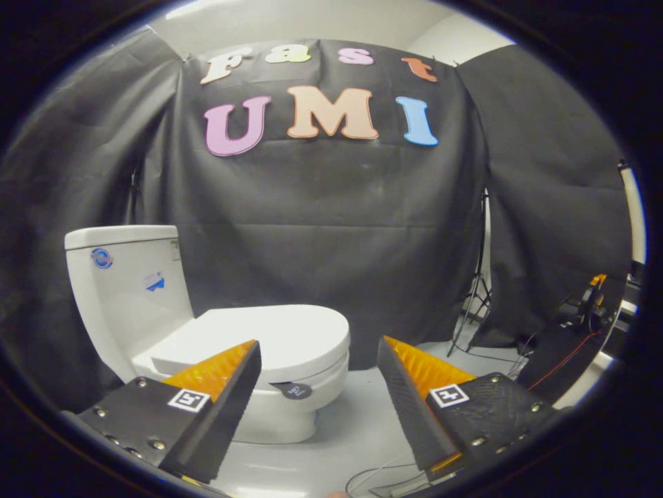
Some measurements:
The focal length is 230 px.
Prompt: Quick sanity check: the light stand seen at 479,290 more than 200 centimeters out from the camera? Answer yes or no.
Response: no

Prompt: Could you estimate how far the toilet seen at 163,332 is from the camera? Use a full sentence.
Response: The camera is separated from the toilet seen at 163,332 by 42.4 centimeters.

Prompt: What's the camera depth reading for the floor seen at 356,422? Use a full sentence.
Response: In camera coordinates, the floor seen at 356,422 has a depth of 55.5 centimeters.

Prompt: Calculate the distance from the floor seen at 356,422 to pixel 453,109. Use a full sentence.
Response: distance from the floor seen at 356,422 to pixel 453,109 is roughly 158.1 centimeters

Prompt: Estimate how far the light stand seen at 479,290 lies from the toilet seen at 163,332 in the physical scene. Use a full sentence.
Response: The straight-line distance between the toilet seen at 163,332 and the light stand seen at 479,290 is 144.1 centimeters.

